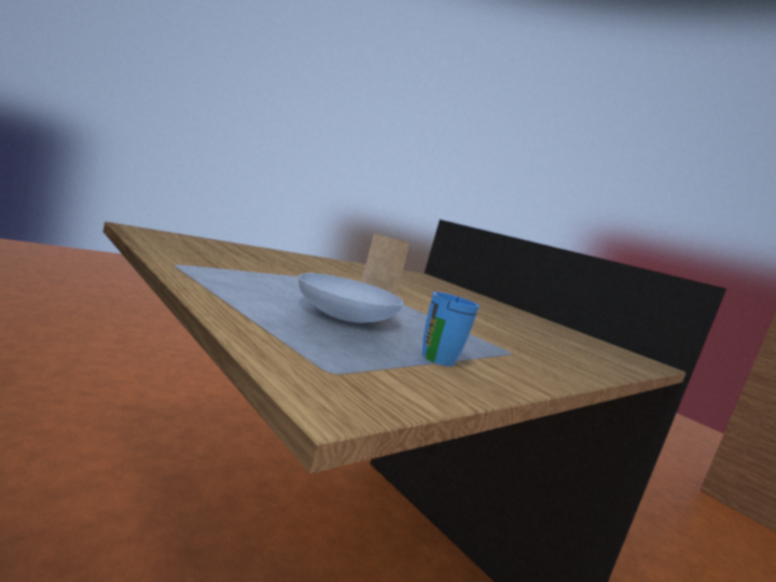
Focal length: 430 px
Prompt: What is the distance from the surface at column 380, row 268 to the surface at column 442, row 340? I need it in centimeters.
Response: 31.9 cm.

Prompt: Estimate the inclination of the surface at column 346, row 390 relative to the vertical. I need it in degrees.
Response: 90 degrees.

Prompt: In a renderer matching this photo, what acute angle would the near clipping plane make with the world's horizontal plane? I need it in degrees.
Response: 81 degrees.

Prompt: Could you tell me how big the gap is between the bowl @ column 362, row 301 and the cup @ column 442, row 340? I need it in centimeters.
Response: 7.0 cm.

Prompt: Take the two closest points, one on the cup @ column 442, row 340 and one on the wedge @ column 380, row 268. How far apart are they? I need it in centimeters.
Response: 20.8 cm.

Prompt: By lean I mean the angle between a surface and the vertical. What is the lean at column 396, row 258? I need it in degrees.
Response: 30 degrees.

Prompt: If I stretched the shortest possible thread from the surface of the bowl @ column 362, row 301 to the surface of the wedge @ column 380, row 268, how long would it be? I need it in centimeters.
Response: 3.4 cm.

